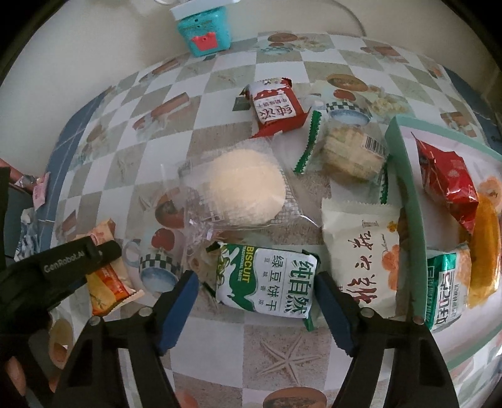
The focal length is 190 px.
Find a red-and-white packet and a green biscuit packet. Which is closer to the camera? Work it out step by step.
Red-and-white packet: at (278, 108), depth ≈ 14.5 cm
Green biscuit packet: at (265, 281), depth ≈ 11.2 cm
Comparison: 11.2 < 14.5
Closer: green biscuit packet
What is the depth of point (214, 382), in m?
0.119
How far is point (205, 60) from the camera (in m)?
0.236
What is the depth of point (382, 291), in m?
0.100
